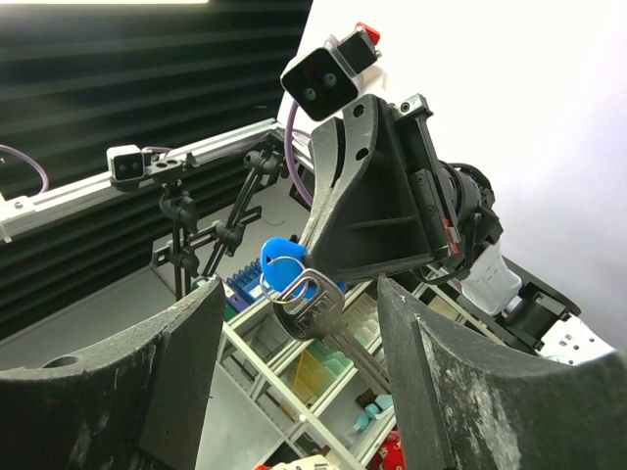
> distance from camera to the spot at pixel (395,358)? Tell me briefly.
122 millimetres or so.
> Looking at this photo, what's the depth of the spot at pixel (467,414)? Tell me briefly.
65 millimetres from the camera.
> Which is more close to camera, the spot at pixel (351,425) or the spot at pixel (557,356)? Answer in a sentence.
It looks like the spot at pixel (557,356) is nearer.
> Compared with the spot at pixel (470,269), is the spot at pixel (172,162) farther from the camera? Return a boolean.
True
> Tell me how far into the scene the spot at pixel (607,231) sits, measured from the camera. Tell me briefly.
Roughly 561 millimetres from the viewpoint.
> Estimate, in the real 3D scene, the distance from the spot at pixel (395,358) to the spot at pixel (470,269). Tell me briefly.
Just about 283 millimetres.
